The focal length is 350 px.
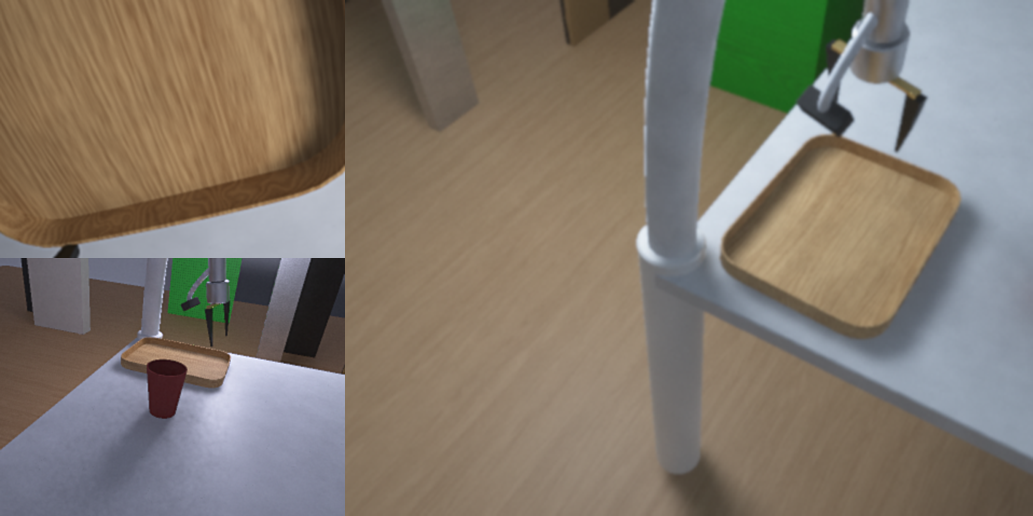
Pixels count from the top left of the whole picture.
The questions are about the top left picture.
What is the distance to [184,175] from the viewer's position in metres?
0.203

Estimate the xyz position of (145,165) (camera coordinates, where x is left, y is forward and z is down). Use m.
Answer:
(0.016, 0.200, 0.020)

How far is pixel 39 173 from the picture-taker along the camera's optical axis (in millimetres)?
207

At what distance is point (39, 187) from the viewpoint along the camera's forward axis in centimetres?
21.3

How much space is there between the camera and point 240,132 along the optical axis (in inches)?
7.32

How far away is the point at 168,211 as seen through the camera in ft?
0.659

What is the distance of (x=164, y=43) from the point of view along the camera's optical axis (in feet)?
0.530

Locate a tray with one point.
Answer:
[111, 25]

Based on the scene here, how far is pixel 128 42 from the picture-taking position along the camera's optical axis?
16.2 centimetres

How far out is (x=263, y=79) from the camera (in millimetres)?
169
